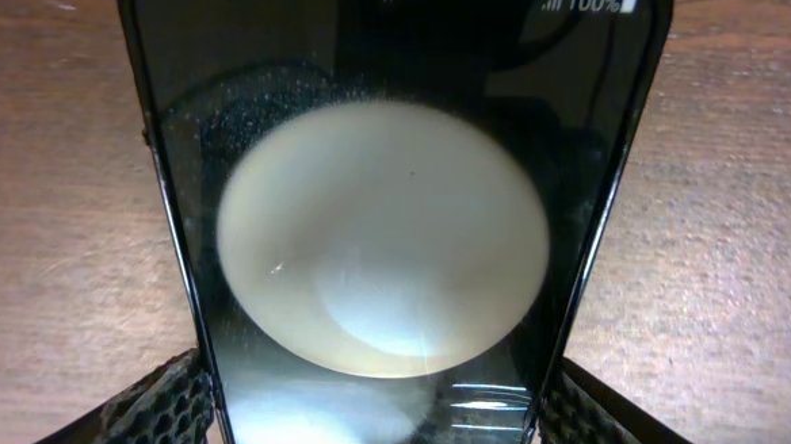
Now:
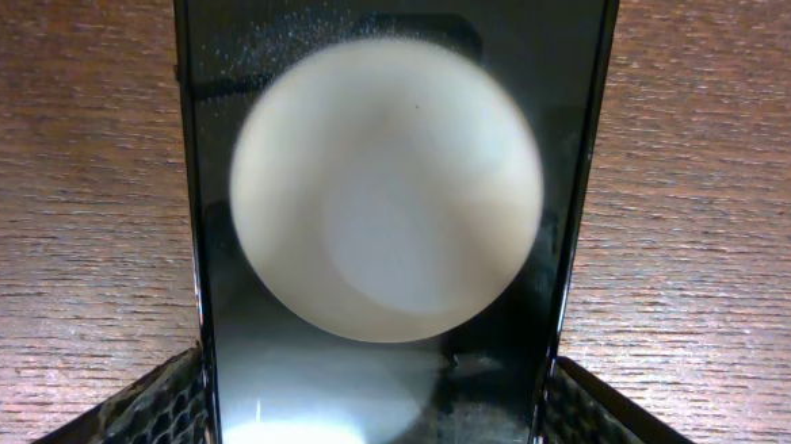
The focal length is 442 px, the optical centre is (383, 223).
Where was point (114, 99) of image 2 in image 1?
[22, 199]
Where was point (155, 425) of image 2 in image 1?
on the gripper
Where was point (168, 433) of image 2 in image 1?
on the gripper
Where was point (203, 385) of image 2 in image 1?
on the gripper
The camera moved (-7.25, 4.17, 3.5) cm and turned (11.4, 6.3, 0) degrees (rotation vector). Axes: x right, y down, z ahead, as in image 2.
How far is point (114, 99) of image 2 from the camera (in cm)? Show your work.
In image 1: (22, 199)
Lens distortion: small
With the camera's turn undone = (22, 199) rotated by (-11.4, -6.3, 0) degrees = (-72, 290)
Shift in y = 290 - 99 = 191 px
Pixels from centre = 290 - 223 = 67 px
Depth = (focal length * move down - pixels from centre * move ahead) / shift = (442 * 4.17 - 67 * 3.5) / 191 = (1843.14 - 234.5) / 191 = 1608.64 / 191 = 8.4 cm
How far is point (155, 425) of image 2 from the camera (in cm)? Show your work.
In image 1: it moves with the camera, so can't triangulate
Estimated depth ≈ 7.2 cm
